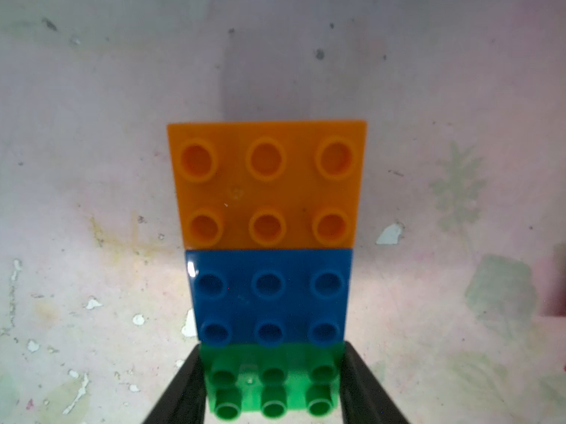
What is the fingertip distance to the green lego brick at (271, 381)? Give it in inches. 0.6 inches
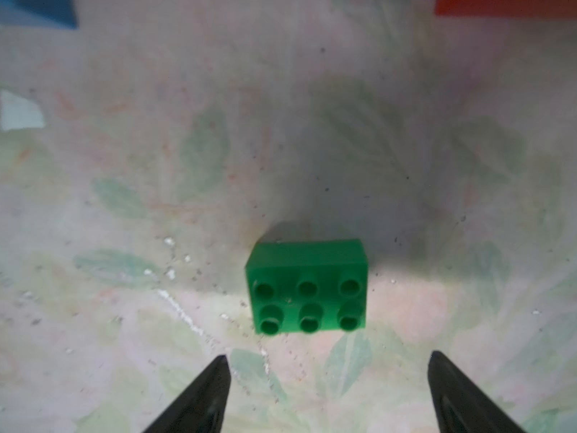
What is the fingertip distance to the green lego brick at (306, 278)? Give it in inches. 1.3 inches
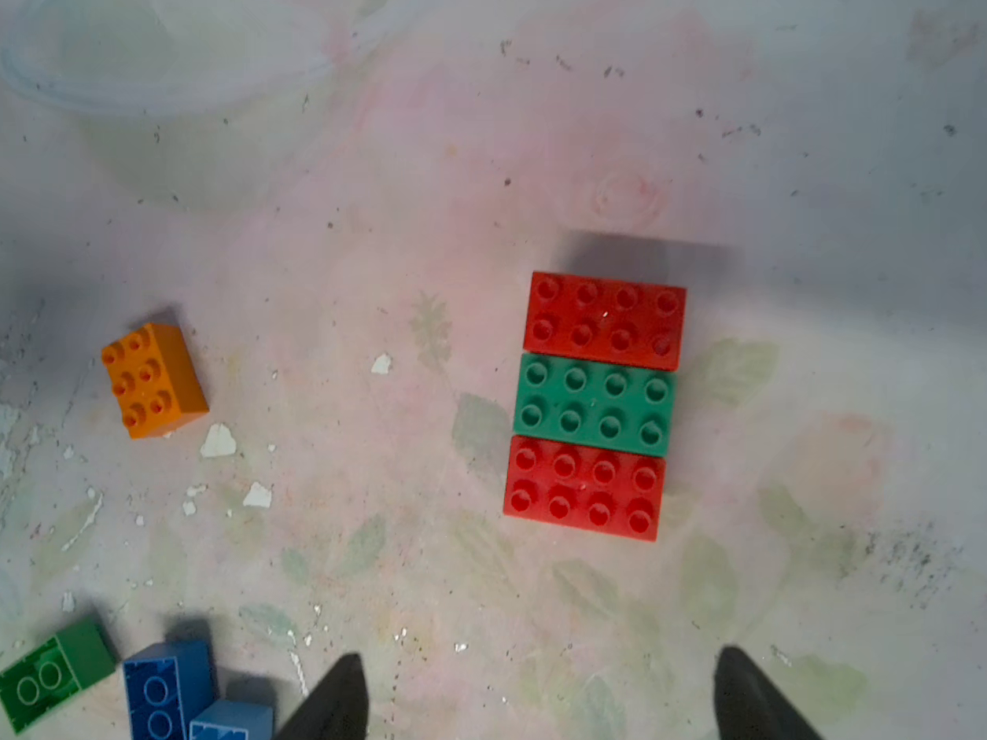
What is the fingertip distance to the orange brick at (154, 384)? Give it in inches. 10.4 inches
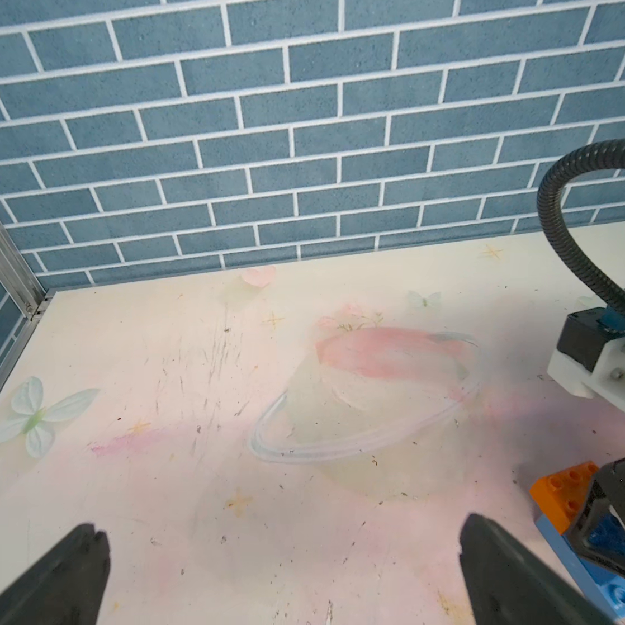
What is the fingertip distance to the orange brick at (561, 488)? Give it in inches. 10.7 inches
